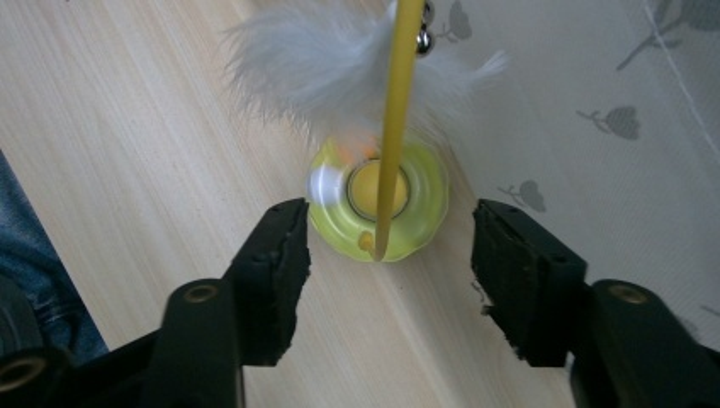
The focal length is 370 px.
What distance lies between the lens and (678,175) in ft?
0.36

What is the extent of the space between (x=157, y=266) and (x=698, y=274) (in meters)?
0.29

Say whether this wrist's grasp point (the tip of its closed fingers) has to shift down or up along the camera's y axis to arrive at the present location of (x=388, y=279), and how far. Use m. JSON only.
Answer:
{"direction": "down", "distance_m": 0.049}

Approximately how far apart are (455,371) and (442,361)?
1.3cm

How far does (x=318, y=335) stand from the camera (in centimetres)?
26.4

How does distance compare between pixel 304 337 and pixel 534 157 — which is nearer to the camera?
pixel 534 157

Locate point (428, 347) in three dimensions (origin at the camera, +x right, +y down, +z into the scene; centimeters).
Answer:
(5.1, 10.5, 27.0)

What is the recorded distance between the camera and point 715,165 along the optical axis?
100 millimetres

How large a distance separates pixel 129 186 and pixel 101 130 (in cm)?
4.4

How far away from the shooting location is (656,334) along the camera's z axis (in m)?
0.06

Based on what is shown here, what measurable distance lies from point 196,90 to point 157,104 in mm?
29

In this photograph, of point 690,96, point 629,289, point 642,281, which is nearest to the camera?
point 629,289

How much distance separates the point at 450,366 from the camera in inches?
10.66

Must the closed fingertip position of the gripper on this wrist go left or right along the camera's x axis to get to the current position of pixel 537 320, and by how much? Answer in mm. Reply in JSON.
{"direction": "right", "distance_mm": 26}

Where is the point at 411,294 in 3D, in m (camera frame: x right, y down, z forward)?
(0.038, 0.067, 0.269)

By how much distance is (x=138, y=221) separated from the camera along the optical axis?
25.6cm

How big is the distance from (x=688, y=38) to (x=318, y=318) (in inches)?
9.42

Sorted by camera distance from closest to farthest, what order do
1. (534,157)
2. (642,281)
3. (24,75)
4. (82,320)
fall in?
(642,281) < (534,157) < (24,75) < (82,320)

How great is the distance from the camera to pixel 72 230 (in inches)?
9.94

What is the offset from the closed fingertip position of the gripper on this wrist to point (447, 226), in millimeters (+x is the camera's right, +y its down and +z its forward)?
(56, 11, 159)

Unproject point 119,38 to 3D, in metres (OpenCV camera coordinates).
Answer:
(-0.168, -0.116, 0.257)

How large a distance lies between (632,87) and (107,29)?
30.9 centimetres

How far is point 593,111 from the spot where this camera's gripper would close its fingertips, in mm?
84

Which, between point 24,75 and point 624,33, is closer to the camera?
point 624,33

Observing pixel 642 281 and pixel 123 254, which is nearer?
pixel 642 281

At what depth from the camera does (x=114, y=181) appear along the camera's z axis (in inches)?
10.03

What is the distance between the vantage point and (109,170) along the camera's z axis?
25.5cm
